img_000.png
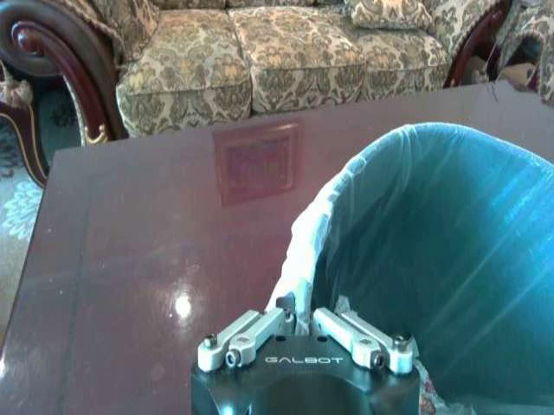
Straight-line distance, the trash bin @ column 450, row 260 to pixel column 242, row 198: 478 millimetres.
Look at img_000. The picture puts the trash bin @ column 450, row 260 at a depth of 260 millimetres.
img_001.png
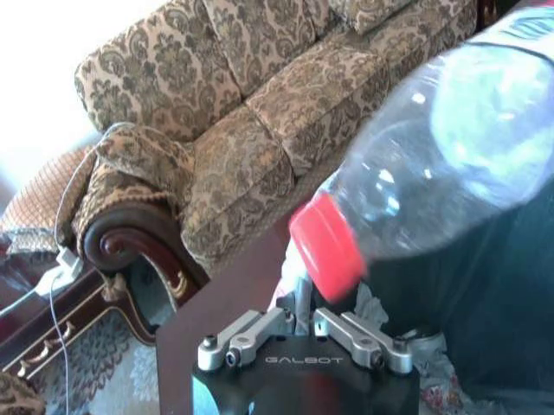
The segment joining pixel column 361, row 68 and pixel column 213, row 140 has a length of 784 millimetres.
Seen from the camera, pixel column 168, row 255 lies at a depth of 1189 millimetres.
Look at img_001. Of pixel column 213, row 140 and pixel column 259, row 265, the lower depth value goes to pixel column 259, row 265.
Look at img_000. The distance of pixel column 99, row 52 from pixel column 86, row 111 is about 181 millimetres.
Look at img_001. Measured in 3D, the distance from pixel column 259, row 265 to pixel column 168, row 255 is 584 millimetres.
